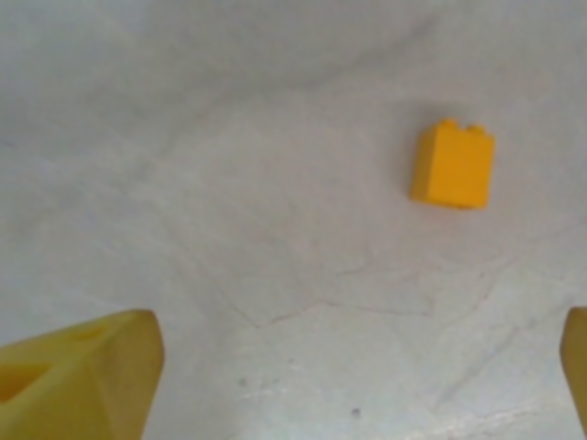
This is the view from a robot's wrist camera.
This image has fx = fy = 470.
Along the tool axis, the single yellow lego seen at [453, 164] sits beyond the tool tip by 14 cm.
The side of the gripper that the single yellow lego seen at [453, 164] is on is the right.
